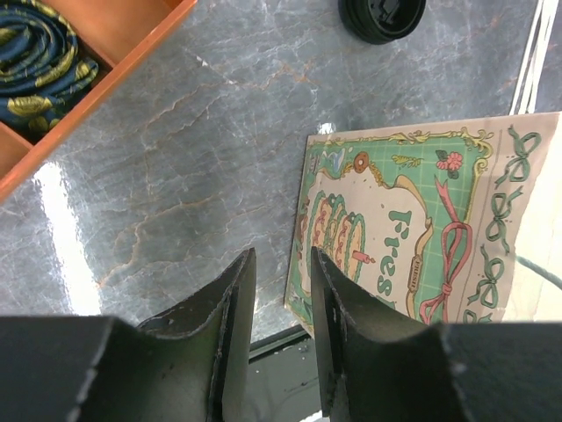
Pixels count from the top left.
The distance from the fingertips to the blue-and-gold cloth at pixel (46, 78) is 0.22 m.
